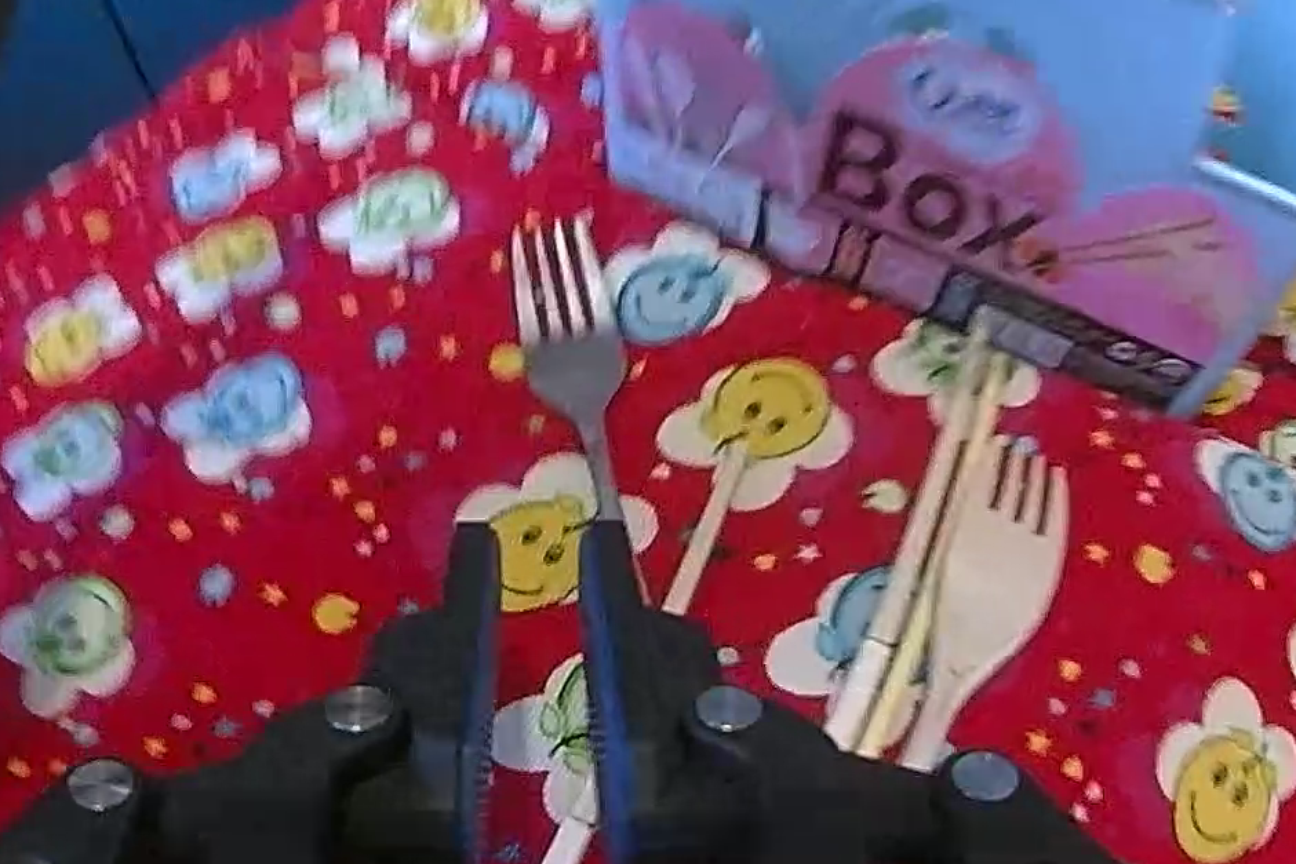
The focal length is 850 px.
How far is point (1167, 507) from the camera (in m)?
0.151
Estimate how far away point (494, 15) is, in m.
0.309
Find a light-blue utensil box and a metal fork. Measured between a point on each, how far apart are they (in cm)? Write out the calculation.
Light-blue utensil box: at (885, 51), depth ≈ 15.3 cm
Metal fork: at (564, 313), depth ≈ 21.2 cm
Gap in the image plane ≈ 8.2 cm
Depth gap = 21.2 − 15.3 = 5.9 cm
Distance = √(gap in the image plane² + depth gap²) = √(8.2² + 5.9²) = 10.1 cm
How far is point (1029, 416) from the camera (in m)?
0.174
